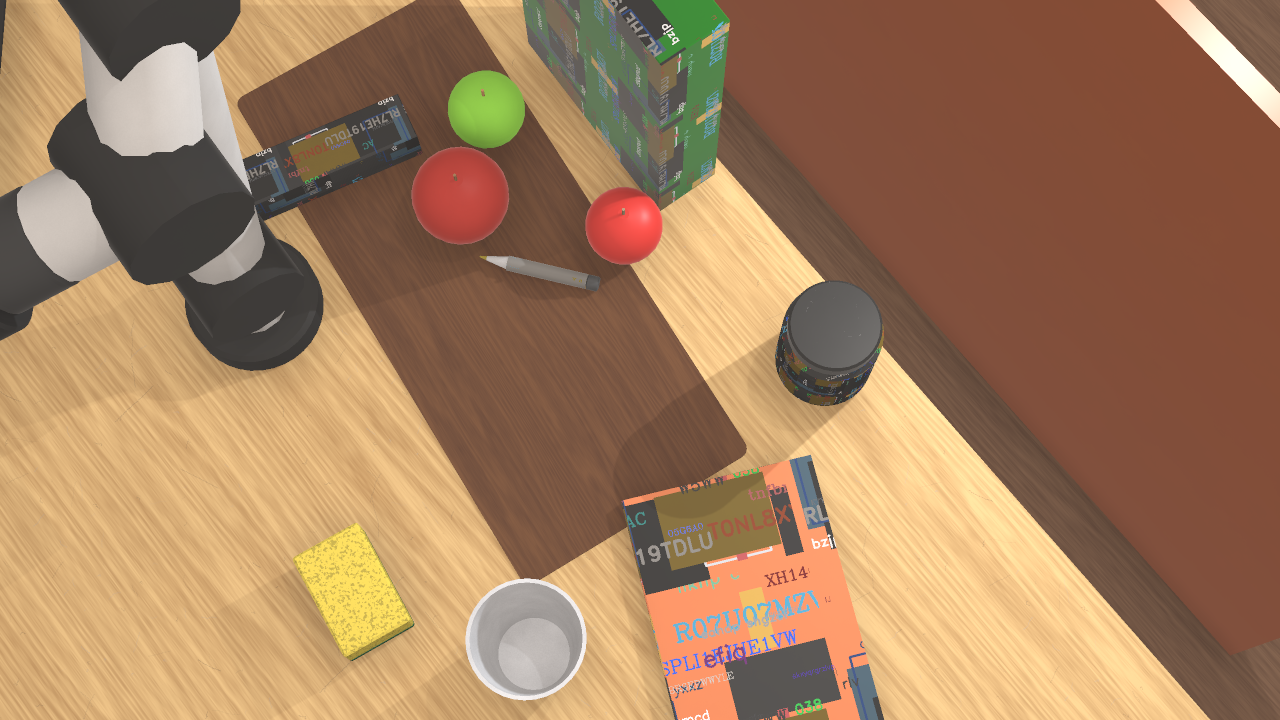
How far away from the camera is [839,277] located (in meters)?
2.39

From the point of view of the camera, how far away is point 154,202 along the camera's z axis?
101.4 centimetres

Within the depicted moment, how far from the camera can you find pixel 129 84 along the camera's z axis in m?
1.00

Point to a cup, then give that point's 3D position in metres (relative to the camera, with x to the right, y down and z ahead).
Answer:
(526,639), at (-0.089, 0.220, 1.443)

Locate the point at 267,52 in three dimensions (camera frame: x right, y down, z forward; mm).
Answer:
(-321, -265, 1581)

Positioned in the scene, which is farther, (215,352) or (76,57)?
(76,57)

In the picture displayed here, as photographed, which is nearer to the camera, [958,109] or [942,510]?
[942,510]

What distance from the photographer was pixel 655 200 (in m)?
1.52

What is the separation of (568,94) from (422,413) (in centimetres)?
30.3

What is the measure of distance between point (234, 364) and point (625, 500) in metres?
0.34

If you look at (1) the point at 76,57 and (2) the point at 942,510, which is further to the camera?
(1) the point at 76,57

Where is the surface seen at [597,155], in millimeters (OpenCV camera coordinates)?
(-36, -173, 1555)

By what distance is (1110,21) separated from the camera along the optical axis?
150.4cm

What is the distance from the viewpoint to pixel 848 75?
81.29 inches

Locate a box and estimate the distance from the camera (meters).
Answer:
(331, 157), 1.512 meters

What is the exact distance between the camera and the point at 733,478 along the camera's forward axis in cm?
146.9

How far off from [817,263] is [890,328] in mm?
128

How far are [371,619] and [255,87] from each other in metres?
0.48

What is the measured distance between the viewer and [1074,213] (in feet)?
5.92
